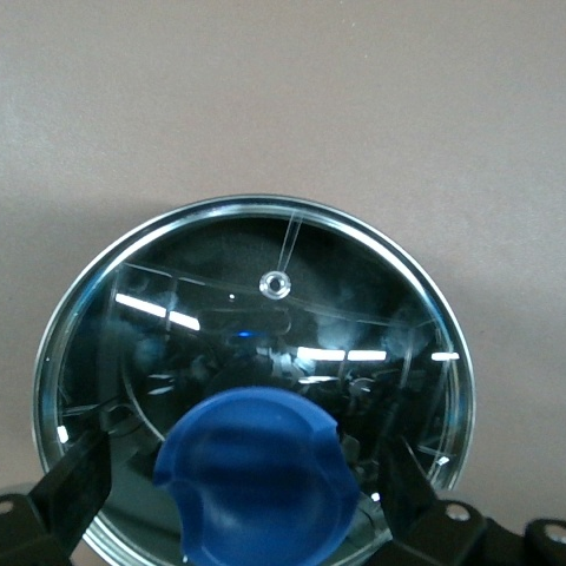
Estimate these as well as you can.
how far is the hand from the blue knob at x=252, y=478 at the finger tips 3.1 centimeters
